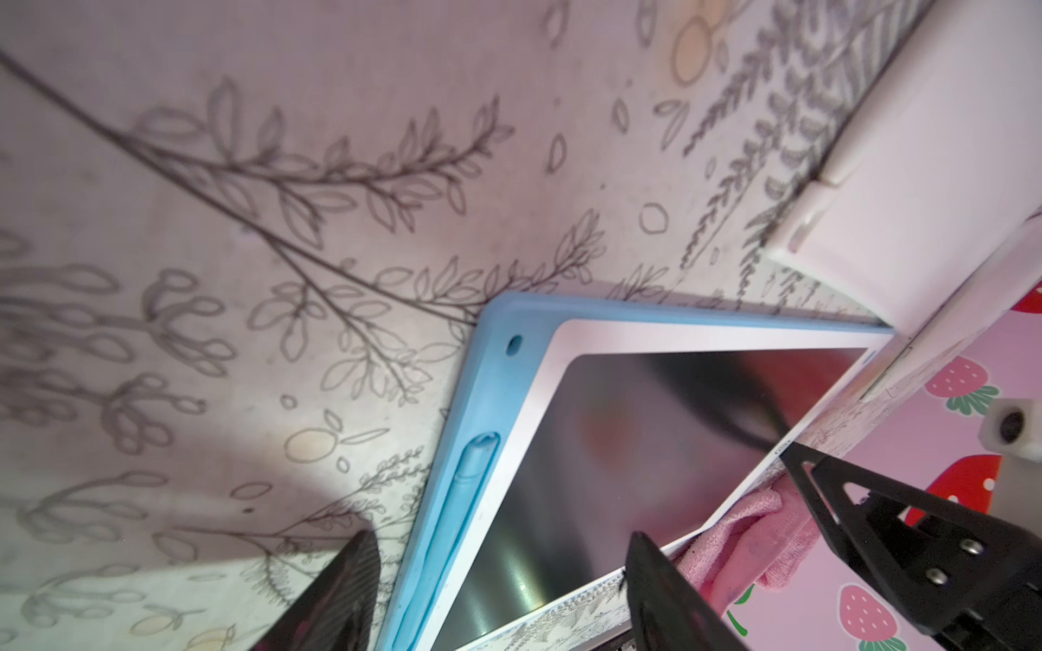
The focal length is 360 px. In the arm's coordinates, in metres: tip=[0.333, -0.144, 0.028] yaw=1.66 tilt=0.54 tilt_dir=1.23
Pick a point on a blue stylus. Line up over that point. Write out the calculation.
Blue stylus: at (468, 495)
Going straight down, the gripper lands at: (490, 500)
Gap right in the picture ≈ -0.006 m
Gap up in the picture ≈ 0.006 m
Picture right, in the arm's axes = (cos(yaw), sin(yaw)) = (cos(1.66), sin(1.66)) = (-0.089, 0.996)
Picture up, in the arm's axes = (-sin(yaw), cos(yaw)) = (-0.996, -0.089)
Move = gap right × picture right + gap up × picture up = -0.006 × (-0.089, 0.996) + 0.006 × (-0.996, -0.089) = (-0.005, -0.007) m
Target = tip + move = (0.333, -0.144) + (-0.005, -0.007) = (0.328, -0.151) m
Distance to move = √((-0.005)² + (-0.007)²) = 0.009 m
Lined up before the move (within 0.02 m)? 0.009 < 0.02, so yes
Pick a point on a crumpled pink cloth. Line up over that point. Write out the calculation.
Crumpled pink cloth: at (750, 531)
Going straight down, the gripper lands at: (490, 500)
Gap right in the picture ≈ 0.259 m
Gap up in the picture ≈ -0.256 m
Picture right, in the arm's axes = (cos(yaw), sin(yaw)) = (cos(1.66), sin(1.66)) = (-0.089, 0.996)
Picture up, in the arm's axes = (-sin(yaw), cos(yaw)) = (-0.996, -0.089)
Move = gap right × picture right + gap up × picture up = 0.259 × (-0.089, 0.996) + (-0.256) × (-0.996, -0.089) = (0.232, 0.281) m
Target = tip + move = (0.333, -0.144) + (0.232, 0.281) = (0.565, 0.137) m
Distance to move = √(0.232² + 0.281²) = 0.364 m
Lined up before the move (within 0.02 m)? 0.364 ≥ 0.02, so no
